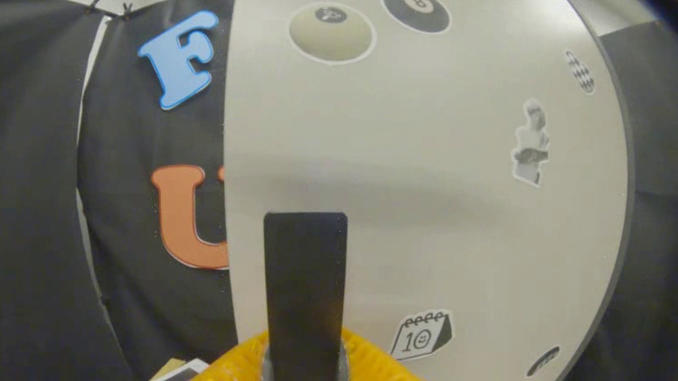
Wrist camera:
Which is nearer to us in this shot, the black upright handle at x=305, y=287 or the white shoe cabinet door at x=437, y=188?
the black upright handle

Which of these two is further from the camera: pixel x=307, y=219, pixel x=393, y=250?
pixel x=393, y=250

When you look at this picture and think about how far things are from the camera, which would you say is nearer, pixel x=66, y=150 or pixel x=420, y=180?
pixel x=420, y=180

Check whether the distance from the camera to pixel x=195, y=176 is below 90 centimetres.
yes

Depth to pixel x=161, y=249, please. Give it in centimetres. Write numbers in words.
sixty centimetres

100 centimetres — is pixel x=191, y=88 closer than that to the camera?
yes

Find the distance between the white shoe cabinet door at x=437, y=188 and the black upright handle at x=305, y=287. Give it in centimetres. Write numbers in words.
nine centimetres

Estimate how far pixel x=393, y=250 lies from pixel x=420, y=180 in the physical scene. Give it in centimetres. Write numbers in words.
four centimetres

